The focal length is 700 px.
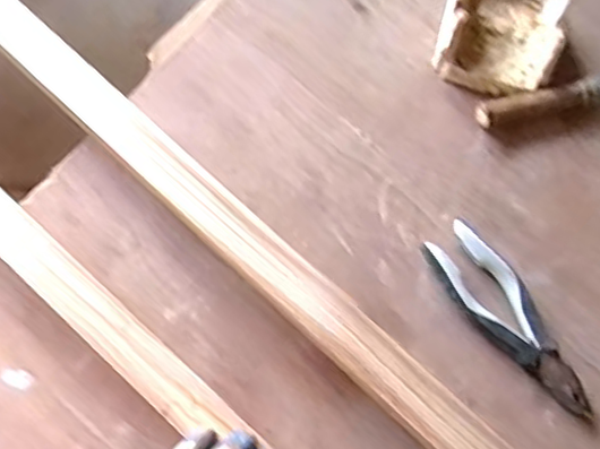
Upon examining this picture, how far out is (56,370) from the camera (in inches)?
24.14

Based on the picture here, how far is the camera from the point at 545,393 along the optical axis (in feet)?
2.04

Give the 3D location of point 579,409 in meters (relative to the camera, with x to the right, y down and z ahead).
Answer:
(0.243, 0.162, 0.612)

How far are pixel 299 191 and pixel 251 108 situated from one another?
0.324ft

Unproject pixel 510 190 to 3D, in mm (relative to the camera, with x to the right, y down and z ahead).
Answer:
(199, -32, 675)

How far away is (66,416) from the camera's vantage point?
59.8 centimetres

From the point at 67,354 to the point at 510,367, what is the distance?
0.40 metres

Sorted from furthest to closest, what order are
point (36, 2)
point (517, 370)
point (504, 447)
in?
point (36, 2), point (517, 370), point (504, 447)

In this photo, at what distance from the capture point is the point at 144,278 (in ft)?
2.11

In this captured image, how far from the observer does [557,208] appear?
67.4cm

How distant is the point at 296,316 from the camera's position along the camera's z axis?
60.5 cm

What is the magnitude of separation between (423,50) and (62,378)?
46.6 centimetres

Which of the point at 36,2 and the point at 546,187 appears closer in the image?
the point at 546,187

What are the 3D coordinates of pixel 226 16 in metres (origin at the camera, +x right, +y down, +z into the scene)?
(-0.074, -0.209, 0.714)

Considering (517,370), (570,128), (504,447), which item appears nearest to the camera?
(504,447)

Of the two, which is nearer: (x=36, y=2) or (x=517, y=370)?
(x=517, y=370)

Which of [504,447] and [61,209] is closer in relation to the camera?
[504,447]

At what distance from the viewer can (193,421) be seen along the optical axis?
0.56 m

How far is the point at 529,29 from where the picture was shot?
71.4cm

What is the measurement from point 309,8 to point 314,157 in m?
0.16

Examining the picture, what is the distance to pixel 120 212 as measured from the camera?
66.1 centimetres

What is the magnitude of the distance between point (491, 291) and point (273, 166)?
23.5 centimetres

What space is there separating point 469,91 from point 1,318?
0.49 meters
